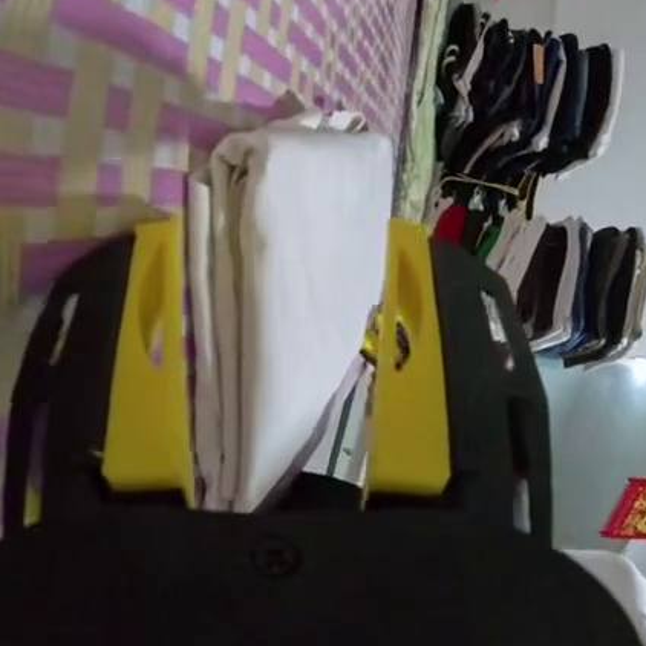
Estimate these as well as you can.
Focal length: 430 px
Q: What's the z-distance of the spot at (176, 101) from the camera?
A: Around 13.5 centimeters
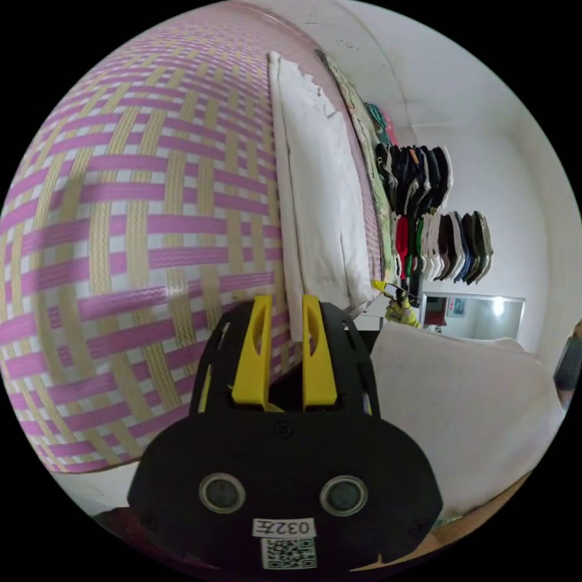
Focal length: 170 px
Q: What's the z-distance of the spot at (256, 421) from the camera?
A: Around 4.8 centimeters
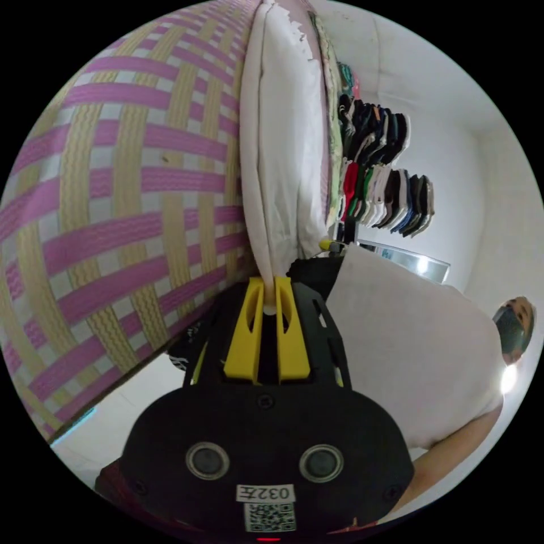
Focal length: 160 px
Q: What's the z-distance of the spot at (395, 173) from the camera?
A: Around 53.3 centimeters
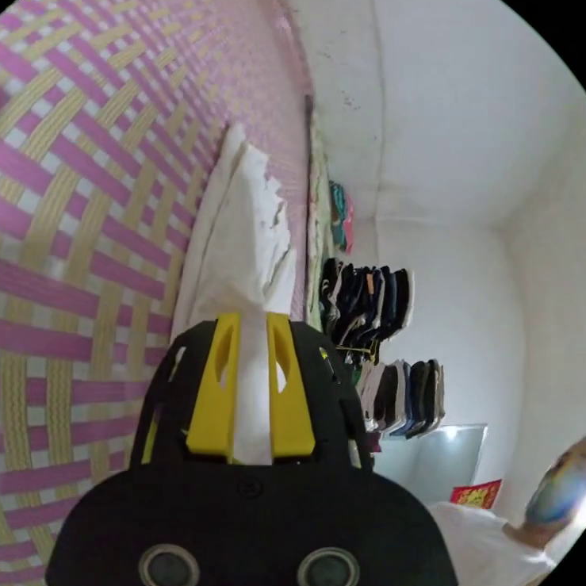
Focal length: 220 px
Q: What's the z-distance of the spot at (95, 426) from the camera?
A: Around 8.9 centimeters
